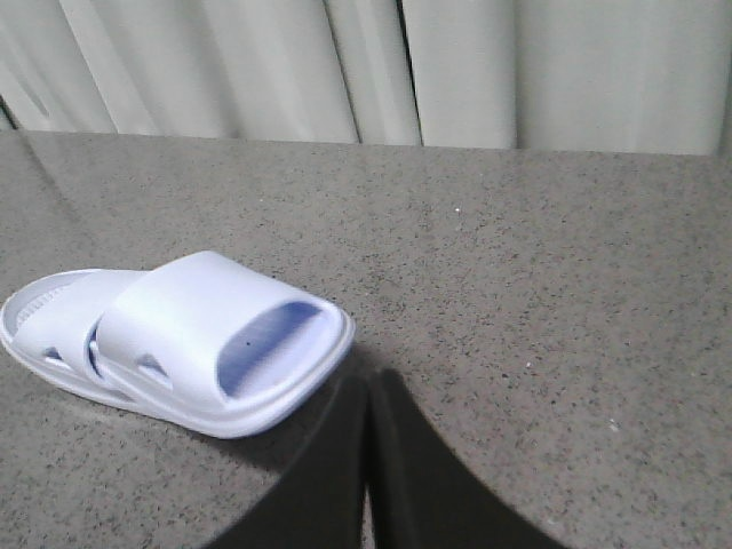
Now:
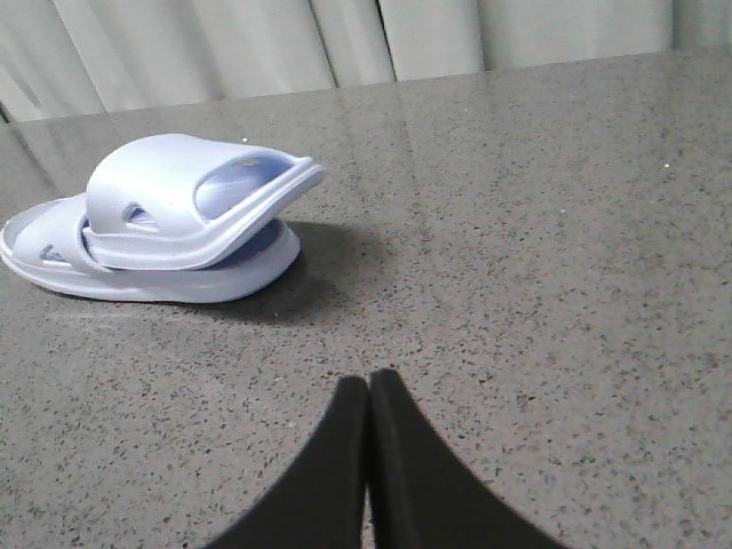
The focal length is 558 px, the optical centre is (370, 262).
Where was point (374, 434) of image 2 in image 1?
on the gripper
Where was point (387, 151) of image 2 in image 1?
[411, 244]
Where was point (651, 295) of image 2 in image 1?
[690, 513]
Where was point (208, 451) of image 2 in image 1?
out of view
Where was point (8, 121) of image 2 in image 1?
[15, 127]
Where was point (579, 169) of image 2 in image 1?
[615, 312]
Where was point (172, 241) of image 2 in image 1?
[185, 402]
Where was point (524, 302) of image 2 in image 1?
[554, 497]
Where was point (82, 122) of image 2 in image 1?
[92, 142]
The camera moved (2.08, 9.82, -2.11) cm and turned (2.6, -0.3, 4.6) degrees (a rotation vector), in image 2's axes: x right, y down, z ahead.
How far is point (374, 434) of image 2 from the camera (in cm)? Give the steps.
In image 1: it moves with the camera, so can't triangulate
Depth ≈ 9.0 cm
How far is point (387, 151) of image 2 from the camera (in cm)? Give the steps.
In image 1: (411, 244)
Lens distortion: small
Without the rotation = (411, 244) rotated by (-2.6, 0.3, -4.6) degrees = (413, 266)
Disparity in y = 266 - 151 = 115 px
Pixels from centre = 266 - 262 = 4 px
Depth = (focal length * move down - pixels from centre * move ahead) / disparity = (558 * 9.82 - 4 * (-2.11)) / 115 = (5479.56 - (-8.44)) / 115 = 5488 / 115 = 47.7 cm
